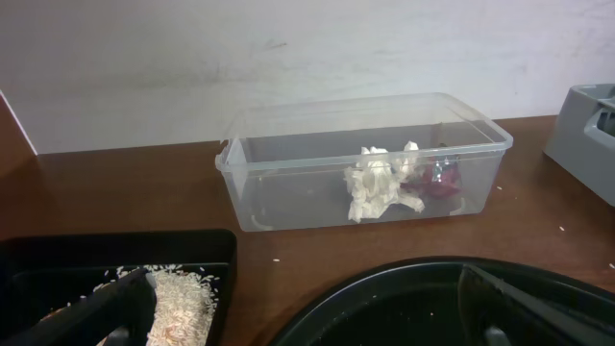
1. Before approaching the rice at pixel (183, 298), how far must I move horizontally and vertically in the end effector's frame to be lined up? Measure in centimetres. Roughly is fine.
left: 11 and down: 15
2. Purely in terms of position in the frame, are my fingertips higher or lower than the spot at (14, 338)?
higher
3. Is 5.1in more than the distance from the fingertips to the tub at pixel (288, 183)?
no
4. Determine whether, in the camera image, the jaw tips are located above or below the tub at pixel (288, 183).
below
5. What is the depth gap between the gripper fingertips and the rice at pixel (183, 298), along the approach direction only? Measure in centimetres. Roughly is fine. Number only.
13
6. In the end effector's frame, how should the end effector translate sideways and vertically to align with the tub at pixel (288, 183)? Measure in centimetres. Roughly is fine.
left: 2 and down: 8
